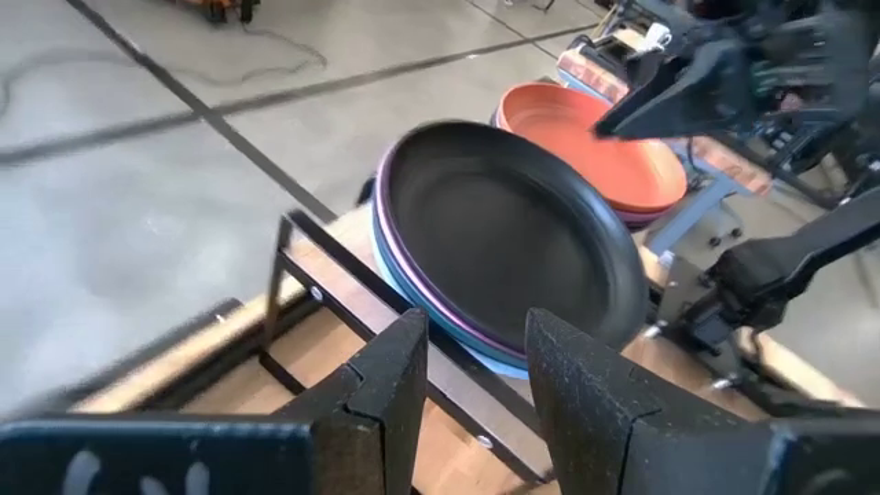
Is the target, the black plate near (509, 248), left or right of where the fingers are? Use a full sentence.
The side of the gripper that the black plate near (509, 248) is on is the right.

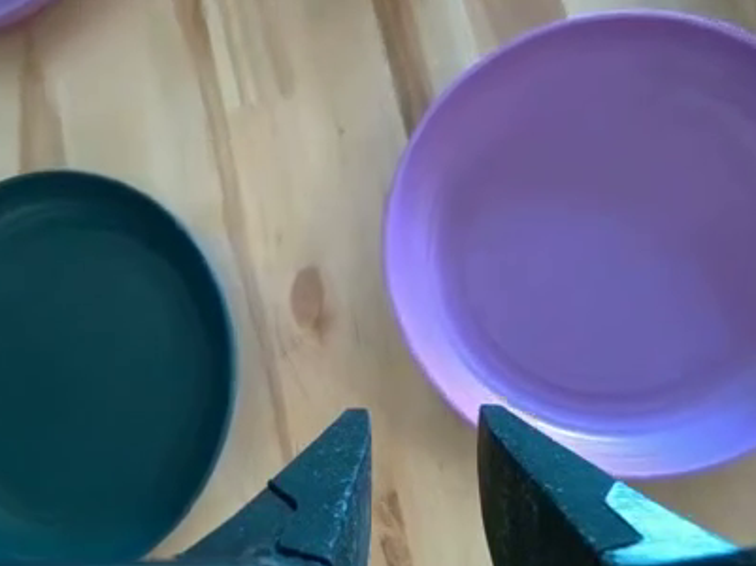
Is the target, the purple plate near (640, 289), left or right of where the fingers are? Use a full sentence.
The side of the gripper that the purple plate is on is the right.

